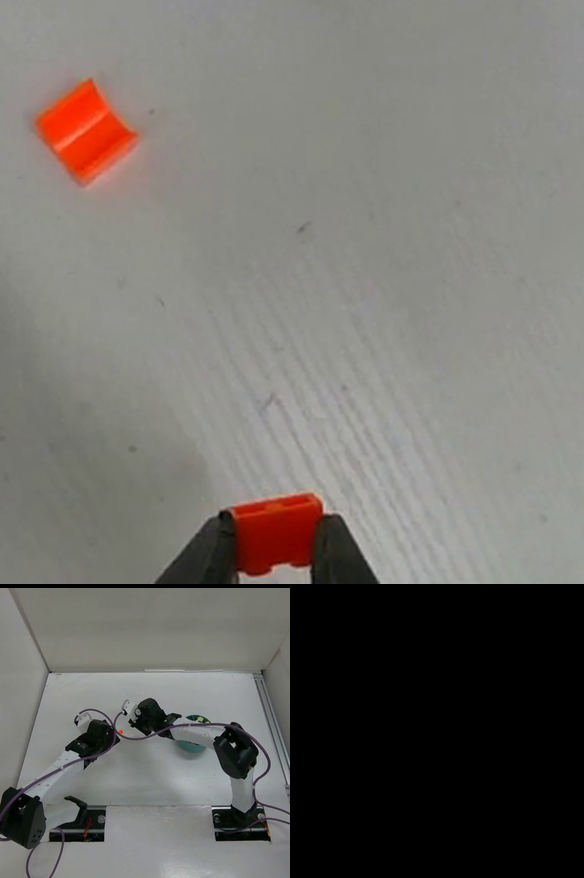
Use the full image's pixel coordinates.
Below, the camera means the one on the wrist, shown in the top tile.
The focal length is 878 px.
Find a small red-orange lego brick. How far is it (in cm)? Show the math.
Location: (277, 525)
Endpoints: (275, 498), (281, 563)
Size in the image = sqrt((281 - 275)^2 + (563 - 498)^2) = 65 px
Real size: about 1.2 cm
Depth = focal length * real size / size in the image = 878 * 1.2 / 65 = 16.2 cm
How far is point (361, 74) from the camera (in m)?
0.208
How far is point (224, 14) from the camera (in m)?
0.200
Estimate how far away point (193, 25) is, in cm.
19.8
